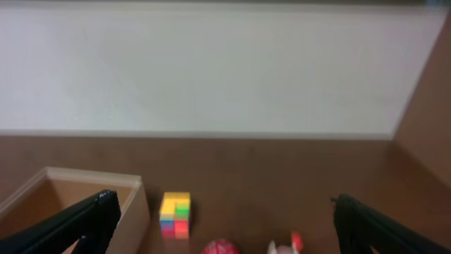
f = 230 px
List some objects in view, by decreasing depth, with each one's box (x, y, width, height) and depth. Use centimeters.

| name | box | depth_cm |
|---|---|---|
| white open box | [0, 167, 149, 87] | 41.8 |
| colorful block cube | [160, 193, 30, 45] | 40.4 |

